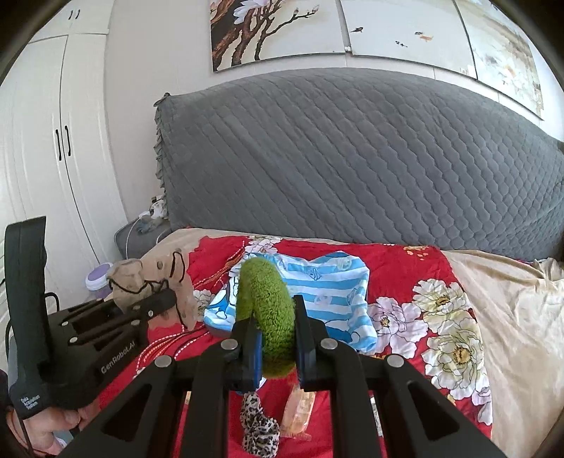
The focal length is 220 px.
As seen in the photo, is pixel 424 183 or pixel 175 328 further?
pixel 424 183

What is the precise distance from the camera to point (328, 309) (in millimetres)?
434

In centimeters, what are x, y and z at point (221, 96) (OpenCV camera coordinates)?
(-22.0, -56.5, 64.9)

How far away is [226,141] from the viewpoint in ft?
2.273

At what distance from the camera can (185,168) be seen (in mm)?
774

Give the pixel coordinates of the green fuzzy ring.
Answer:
(266,310)

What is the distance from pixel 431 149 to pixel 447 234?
0.291 meters

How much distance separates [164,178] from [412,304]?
1.020m

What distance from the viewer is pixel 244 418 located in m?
0.231

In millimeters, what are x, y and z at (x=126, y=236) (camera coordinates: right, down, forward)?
(-846, -55, 973)

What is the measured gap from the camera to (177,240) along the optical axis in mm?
776

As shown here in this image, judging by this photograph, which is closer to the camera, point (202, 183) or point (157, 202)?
point (202, 183)

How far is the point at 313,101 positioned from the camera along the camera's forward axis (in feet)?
1.874

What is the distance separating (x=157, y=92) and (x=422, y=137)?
1.328m

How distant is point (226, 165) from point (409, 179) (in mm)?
624

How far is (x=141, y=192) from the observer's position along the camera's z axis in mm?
1256

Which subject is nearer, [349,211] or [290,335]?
[290,335]

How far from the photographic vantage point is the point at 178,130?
2.368ft
